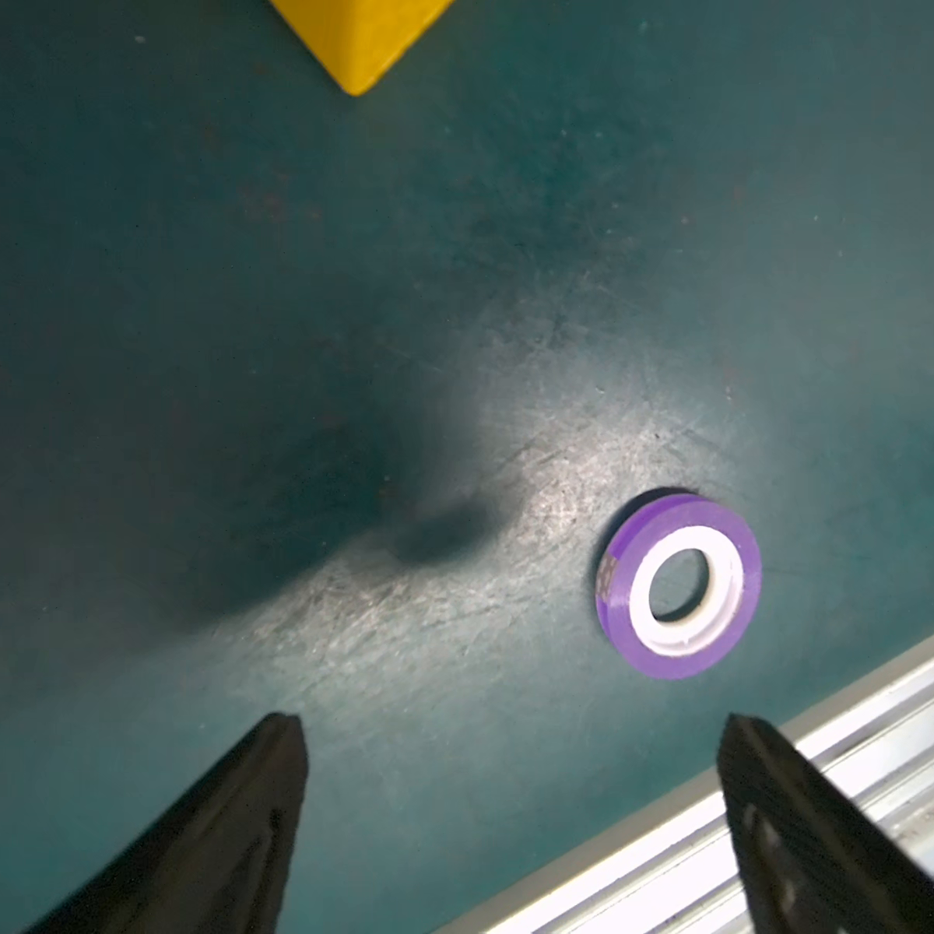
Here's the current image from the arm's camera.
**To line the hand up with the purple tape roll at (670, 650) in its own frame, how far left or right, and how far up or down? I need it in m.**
0.047 right, 0.035 down

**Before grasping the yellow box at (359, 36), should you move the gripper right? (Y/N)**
N

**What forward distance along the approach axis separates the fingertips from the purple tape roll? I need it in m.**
0.055

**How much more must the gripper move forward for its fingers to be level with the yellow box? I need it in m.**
0.055

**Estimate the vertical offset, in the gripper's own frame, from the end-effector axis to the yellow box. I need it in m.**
0.109 up

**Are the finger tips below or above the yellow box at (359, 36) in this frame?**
below

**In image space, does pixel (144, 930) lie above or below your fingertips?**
below

